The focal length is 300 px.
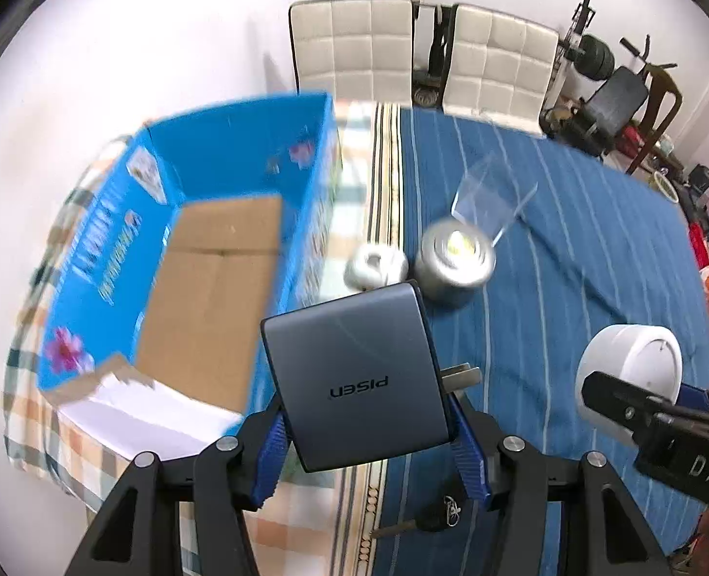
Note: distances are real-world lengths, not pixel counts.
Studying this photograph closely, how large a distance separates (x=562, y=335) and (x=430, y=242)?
0.19m

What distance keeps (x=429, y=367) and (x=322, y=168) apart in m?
0.21

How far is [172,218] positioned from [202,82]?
54.5cm

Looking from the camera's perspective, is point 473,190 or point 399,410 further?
point 473,190

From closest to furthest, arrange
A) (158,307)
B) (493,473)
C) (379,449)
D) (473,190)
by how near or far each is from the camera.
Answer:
1. (493,473)
2. (379,449)
3. (158,307)
4. (473,190)

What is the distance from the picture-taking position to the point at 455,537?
201mm

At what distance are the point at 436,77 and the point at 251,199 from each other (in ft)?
5.61

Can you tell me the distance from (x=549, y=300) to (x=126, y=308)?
0.49 m

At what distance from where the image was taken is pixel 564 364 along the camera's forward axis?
26.2 centimetres

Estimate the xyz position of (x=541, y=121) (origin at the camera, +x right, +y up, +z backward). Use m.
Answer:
(1.171, 1.092, -1.418)

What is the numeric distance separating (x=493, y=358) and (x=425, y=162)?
10.71 inches

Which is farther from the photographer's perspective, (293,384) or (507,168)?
(507,168)

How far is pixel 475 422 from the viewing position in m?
0.08

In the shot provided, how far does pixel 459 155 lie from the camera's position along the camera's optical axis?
0.39m

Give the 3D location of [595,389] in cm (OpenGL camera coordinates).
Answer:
(10.9, -4.4, -9.7)

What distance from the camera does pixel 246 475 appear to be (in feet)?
0.21

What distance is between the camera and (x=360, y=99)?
3.060 ft

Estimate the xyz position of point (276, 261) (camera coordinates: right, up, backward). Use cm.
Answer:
(-8.7, 3.0, -32.5)

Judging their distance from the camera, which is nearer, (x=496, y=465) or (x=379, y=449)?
(x=496, y=465)

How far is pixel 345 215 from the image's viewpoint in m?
0.35

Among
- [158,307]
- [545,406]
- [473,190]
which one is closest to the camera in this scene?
[545,406]

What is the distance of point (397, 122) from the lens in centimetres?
42.0

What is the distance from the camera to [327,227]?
0.32 m
